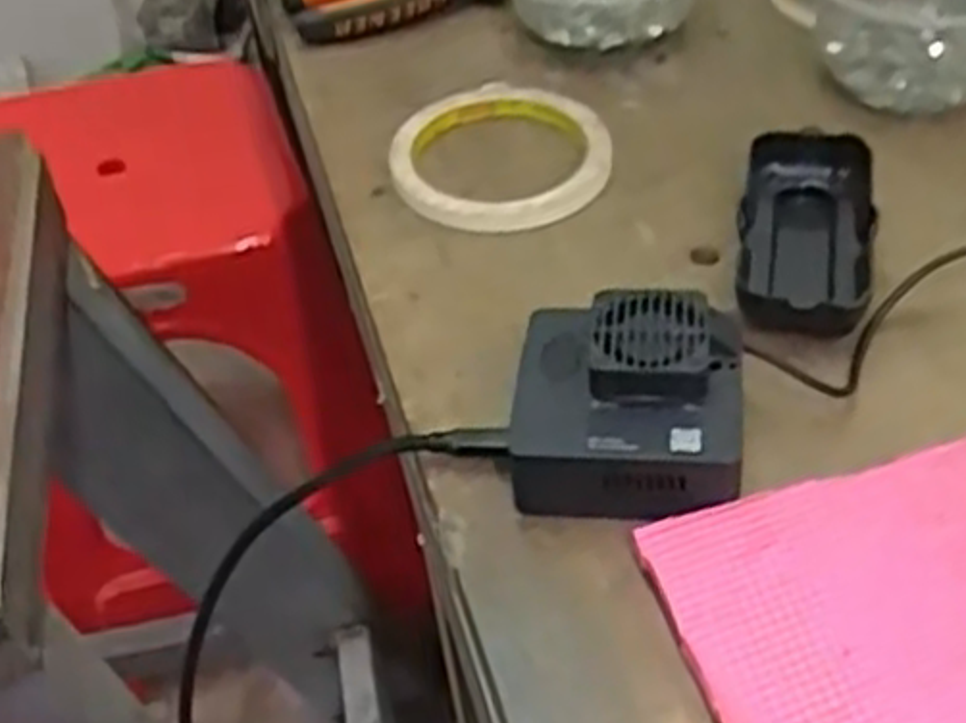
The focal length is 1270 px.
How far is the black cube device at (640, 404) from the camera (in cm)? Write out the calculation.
Edge pixels: (512, 404), (744, 404)
True span ≈ 8.0 cm
Apparent span = 744 - 512 = 232 px
Depth = focal length × true span / apparent span = 1270 × 8.0 / 232 = 43.8 cm
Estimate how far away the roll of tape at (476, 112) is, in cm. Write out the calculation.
Edge pixels: (388, 157), (612, 157)
True span ≈ 10.2 cm
Apparent span = 612 - 388 = 224 px
Depth = focal length × true span / apparent span = 1270 × 10.2 / 224 = 57.8 cm
